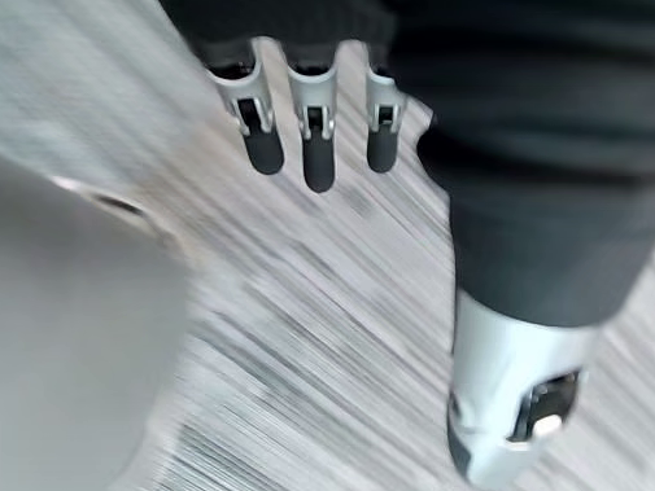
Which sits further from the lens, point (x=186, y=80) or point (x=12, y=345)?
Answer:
point (x=186, y=80)
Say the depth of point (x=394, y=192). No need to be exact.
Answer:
roughly 57 cm
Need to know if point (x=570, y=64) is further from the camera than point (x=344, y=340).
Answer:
no
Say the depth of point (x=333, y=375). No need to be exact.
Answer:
roughly 53 cm
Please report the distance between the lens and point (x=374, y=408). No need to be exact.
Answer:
roughly 55 cm
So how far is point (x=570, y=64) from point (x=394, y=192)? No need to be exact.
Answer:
roughly 52 cm
